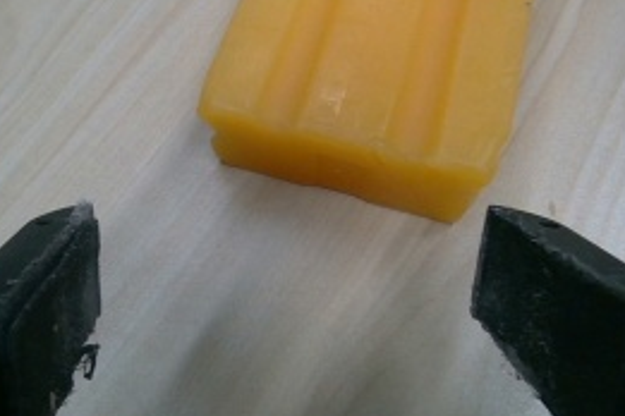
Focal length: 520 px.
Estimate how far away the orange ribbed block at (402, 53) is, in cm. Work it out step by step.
True size ~ 7.3 cm
Opposite edges: (231, 24), (519, 73)
Apparent size = sqrt((519 - 231)**2 + (73 - 24)**2) = 292 px
Depth = focal length * true size / apparent size = 520 * 7.3 / 292 = 13.0 cm
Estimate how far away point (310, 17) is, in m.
0.14
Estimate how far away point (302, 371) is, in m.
0.13
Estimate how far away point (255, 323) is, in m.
0.14
